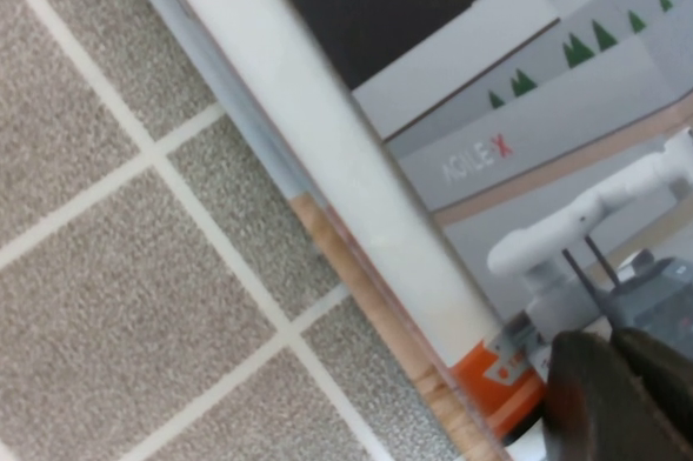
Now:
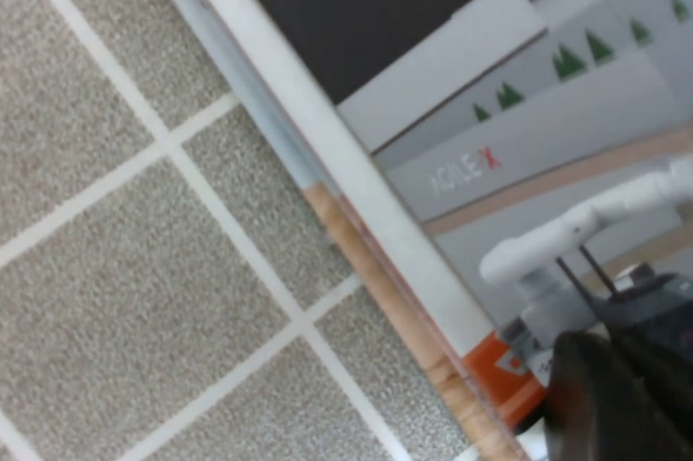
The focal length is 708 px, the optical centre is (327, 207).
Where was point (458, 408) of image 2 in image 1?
[446, 419]
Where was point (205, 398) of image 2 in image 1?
[191, 409]
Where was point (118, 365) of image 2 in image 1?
[103, 377]
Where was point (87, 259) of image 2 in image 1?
[72, 271]
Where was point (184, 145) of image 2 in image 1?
[169, 155]
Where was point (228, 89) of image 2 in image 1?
[214, 100]
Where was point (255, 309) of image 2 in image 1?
[242, 320]
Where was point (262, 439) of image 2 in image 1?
[249, 450]
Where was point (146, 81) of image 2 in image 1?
[131, 92]
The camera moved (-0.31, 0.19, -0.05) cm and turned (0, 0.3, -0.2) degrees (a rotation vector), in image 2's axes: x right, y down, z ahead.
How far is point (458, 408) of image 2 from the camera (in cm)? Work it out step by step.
Same point in image 1: (446, 419)
Lens distortion: small
Corrected for the turn = (446, 419) rotated by (0, -0.3, 0.2) degrees = (441, 419)
Shift in x = 441 - 458 = -17 px
Pixels from centre = 441 - 327 = 114 px
Depth = (focal length · move right - pixels from centre · move ahead) / shift = (708 · (-0.31) - 114 · (-0.05)) / (-17) = (-219.48 - (-5.7)) / (-17) = -213.78 / (-17) = 12.6 cm
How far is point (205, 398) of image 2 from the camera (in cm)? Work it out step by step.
Same point in image 1: (191, 409)
Lens distortion: small
Corrected for the turn = (191, 409) rotated by (0, -0.3, 0.2) degrees = (186, 409)
Shift in x = 186 - 205 = -19 px
Pixels from centre = 186 - 327 = -141 px
Depth = (focal length · move right - pixels from centre · move ahead) / shift = (708 · (-0.31) - (-141) · (-0.05)) / (-19) = (-219.48 - 7.05) / (-19) = -226.53 / (-19) = 11.9 cm
